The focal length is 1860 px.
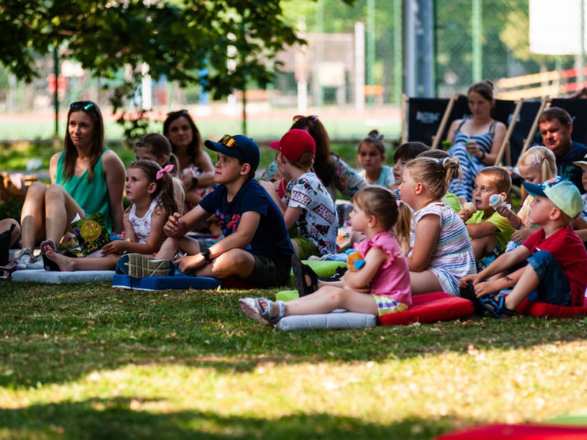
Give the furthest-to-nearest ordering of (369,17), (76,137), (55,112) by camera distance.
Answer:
1. (369,17)
2. (55,112)
3. (76,137)

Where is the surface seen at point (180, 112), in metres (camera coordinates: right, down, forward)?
(-1.10, -1.05, 18.25)

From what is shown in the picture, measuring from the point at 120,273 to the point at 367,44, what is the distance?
41.5 meters

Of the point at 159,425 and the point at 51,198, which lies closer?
the point at 159,425

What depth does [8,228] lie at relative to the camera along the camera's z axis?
14576mm

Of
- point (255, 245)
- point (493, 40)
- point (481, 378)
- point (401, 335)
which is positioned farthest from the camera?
point (493, 40)

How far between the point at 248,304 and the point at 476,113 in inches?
426

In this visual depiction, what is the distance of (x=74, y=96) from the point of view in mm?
43235

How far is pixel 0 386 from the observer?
7.31 m

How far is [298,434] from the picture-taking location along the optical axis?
601cm

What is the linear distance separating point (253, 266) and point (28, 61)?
1190cm

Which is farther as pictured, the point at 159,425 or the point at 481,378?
the point at 481,378

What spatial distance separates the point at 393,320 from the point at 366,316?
0.17m

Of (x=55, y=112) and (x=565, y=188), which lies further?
(x=55, y=112)

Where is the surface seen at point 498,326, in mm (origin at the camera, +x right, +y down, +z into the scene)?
(1114, 582, 10127)

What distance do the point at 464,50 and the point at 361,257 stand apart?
1443 inches

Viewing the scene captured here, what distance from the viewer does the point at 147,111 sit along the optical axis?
85.0 feet

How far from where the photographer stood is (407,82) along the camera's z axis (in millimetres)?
28886

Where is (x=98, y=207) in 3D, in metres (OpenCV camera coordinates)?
(-1.66, -0.11, 15.93)

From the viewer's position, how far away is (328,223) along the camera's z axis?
579 inches

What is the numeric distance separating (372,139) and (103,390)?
10923mm

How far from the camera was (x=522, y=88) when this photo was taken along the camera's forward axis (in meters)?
49.1

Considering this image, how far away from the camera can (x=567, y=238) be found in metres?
10.6
